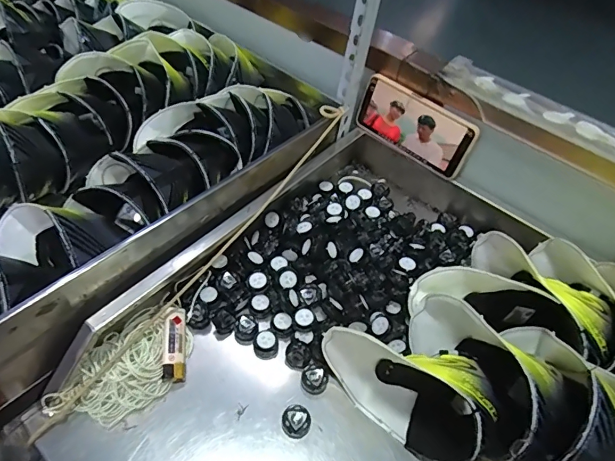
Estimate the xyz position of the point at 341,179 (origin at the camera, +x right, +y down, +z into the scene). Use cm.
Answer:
(5.1, -7.7, 64.4)

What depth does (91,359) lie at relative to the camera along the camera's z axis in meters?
0.421

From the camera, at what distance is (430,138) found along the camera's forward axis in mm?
558

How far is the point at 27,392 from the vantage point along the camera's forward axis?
1.335 feet

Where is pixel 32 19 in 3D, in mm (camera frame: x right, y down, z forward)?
(-452, -347, 672)

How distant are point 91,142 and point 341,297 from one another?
0.383m

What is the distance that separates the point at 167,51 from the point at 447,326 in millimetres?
551

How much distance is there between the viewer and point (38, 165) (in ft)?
1.675

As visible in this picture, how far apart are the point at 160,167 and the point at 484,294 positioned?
37.9cm

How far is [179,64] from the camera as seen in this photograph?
0.659 m

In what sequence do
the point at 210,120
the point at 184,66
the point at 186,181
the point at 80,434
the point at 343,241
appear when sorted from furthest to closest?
the point at 184,66 > the point at 210,120 > the point at 343,241 > the point at 186,181 > the point at 80,434

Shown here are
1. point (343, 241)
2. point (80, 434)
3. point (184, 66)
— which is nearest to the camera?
point (80, 434)

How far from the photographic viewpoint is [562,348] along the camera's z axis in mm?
407

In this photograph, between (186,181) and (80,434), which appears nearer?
(80,434)

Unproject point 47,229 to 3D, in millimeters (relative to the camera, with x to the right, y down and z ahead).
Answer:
(-283, -1, 447)

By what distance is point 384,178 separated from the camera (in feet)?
2.175

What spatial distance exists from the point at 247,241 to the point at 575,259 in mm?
372

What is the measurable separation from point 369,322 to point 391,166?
287 mm

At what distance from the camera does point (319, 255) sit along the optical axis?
49.9 cm

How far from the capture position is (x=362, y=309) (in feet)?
1.570

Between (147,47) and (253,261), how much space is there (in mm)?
366

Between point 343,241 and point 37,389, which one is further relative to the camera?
point 343,241
